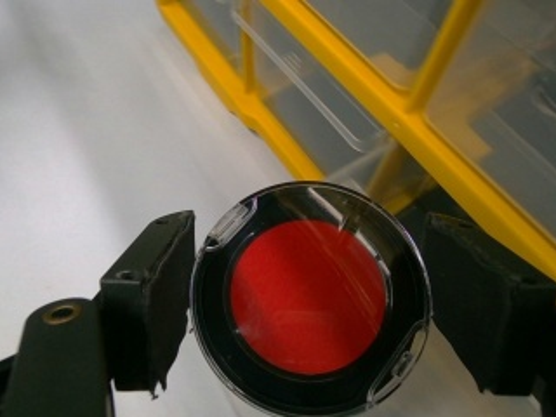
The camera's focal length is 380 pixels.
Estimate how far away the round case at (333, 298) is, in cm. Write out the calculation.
Physical span: about 5.0 cm
Endpoints: (191, 298), (430, 298)
Apparent span = 430 - 191 = 239 px
Distance from the camera = focal length * physical span / apparent span = 380 * 5.0 / 239 = 7.9 cm
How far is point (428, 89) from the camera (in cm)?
12.9
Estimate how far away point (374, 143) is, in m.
0.158
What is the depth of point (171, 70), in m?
0.313
